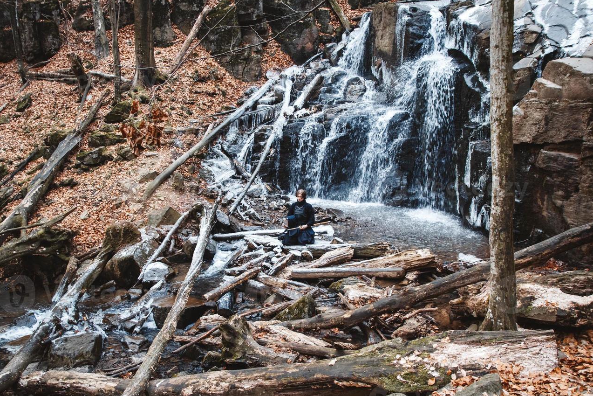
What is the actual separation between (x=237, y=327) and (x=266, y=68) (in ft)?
56.8

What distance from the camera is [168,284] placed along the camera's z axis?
8167 millimetres

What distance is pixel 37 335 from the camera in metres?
6.07

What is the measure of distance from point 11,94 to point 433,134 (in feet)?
62.0

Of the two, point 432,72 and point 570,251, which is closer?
point 570,251

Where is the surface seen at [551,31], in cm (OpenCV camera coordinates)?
(730, -474, 1068)

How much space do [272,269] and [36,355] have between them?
4.26m

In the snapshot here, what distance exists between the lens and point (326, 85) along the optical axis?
18.2 meters

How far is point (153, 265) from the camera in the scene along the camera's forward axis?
8499 millimetres

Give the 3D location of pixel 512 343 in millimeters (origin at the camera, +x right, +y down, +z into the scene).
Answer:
(2354, 1589, 4024)

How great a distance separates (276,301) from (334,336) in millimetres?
1778

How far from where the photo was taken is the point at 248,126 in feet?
53.8

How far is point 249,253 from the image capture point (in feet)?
29.0

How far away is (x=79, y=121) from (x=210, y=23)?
9.09m

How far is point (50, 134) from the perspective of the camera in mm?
13950

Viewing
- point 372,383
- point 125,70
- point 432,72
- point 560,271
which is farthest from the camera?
point 125,70

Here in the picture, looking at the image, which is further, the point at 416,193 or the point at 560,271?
the point at 416,193

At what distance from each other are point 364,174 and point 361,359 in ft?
35.3

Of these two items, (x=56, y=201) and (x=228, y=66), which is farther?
(x=228, y=66)

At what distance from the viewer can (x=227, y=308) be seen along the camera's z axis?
694 centimetres

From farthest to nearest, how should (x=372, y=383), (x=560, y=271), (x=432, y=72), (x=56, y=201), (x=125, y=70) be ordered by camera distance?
(x=125, y=70)
(x=432, y=72)
(x=56, y=201)
(x=560, y=271)
(x=372, y=383)

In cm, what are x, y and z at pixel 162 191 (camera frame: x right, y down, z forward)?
(-428, -22, 1182)

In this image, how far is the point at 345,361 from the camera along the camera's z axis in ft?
14.0
